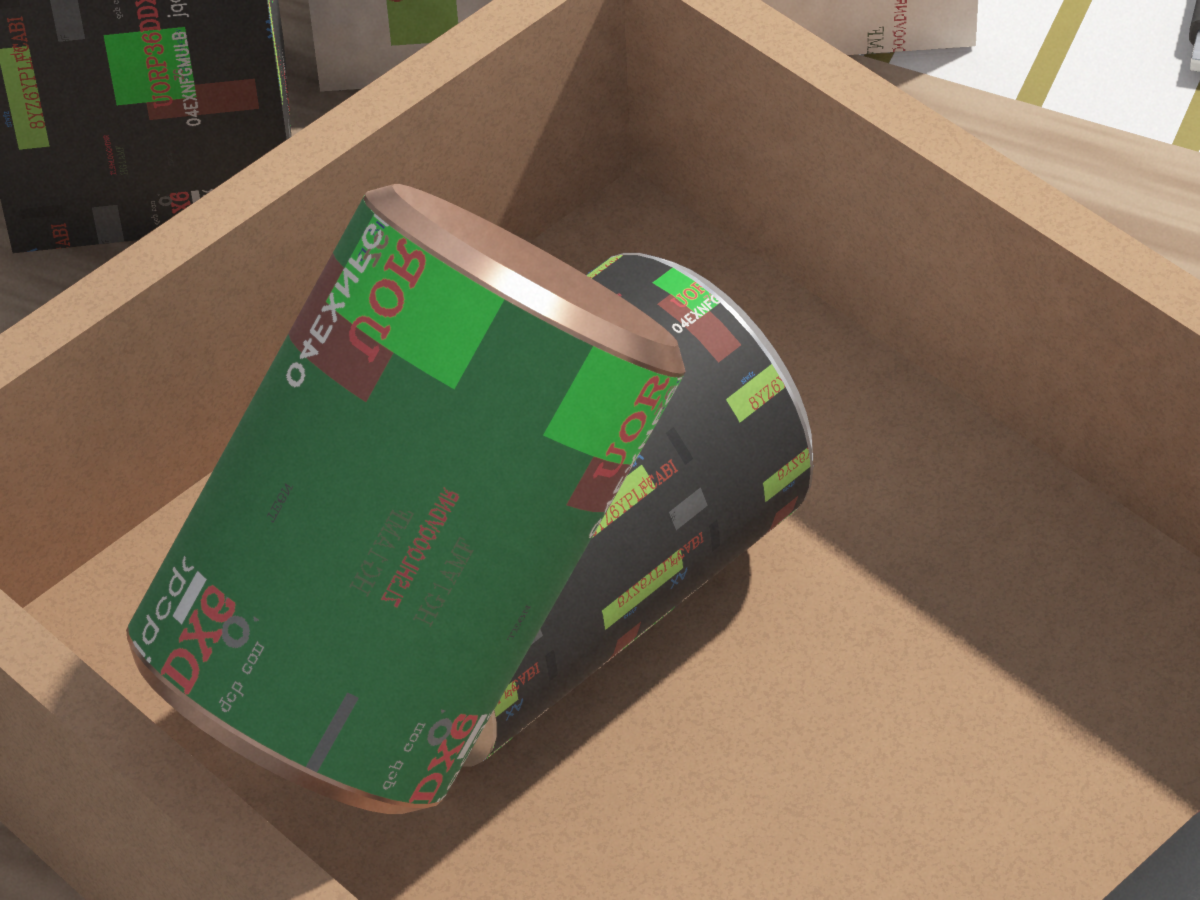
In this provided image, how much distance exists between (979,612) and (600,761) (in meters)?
0.098

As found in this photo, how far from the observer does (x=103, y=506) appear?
2.869 ft

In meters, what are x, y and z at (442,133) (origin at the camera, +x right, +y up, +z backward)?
(-0.038, 0.077, -0.893)

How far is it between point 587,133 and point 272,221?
110 mm

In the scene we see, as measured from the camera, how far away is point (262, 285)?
87.3cm

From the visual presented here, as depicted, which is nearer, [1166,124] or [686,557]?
[686,557]

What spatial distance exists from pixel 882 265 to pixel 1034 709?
0.124 m

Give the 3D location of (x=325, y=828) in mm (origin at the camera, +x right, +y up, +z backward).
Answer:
(-62, -86, -827)

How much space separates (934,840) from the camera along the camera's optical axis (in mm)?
819

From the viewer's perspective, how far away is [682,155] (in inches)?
37.02

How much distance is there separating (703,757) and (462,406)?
0.529 ft

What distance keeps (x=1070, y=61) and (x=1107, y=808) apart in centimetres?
25.0

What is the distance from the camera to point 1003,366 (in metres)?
0.885

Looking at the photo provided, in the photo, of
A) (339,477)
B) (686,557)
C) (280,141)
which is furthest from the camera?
(280,141)

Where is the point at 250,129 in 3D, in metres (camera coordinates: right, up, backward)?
(-0.089, 0.082, -0.931)

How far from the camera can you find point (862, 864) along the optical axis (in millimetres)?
816

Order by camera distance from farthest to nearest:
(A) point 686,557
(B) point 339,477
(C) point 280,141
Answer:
(C) point 280,141 > (A) point 686,557 > (B) point 339,477

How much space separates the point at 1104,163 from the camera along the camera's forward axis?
96.2 centimetres

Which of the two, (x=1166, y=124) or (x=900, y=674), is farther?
(x=1166, y=124)

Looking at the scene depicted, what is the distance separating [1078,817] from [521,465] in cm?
18.4

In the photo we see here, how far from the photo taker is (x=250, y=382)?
0.891 meters

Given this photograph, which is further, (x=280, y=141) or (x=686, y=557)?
(x=280, y=141)

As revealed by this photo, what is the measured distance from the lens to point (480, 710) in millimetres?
736
